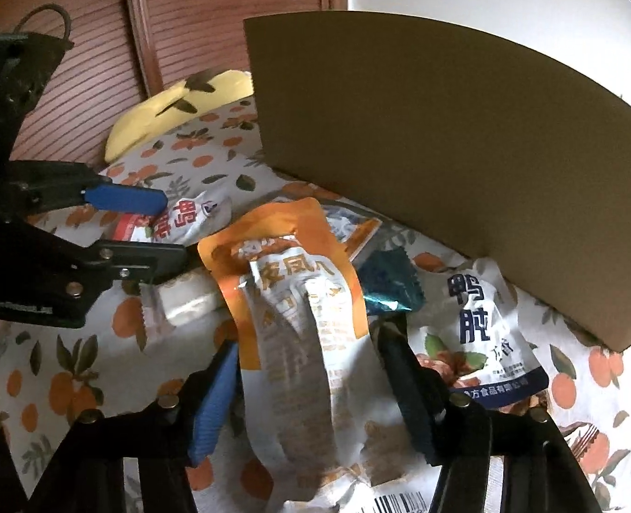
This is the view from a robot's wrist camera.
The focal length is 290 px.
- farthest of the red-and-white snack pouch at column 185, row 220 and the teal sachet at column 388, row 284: The red-and-white snack pouch
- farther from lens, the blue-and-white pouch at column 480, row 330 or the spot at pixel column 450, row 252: The spot at pixel column 450, row 252
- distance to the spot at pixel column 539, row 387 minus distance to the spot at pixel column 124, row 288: -6.2 cm
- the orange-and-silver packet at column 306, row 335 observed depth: 9.5 cm
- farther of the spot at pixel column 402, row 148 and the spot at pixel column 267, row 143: The spot at pixel column 267, row 143
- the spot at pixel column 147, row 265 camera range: 12.4 cm
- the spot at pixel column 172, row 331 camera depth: 12.9 cm
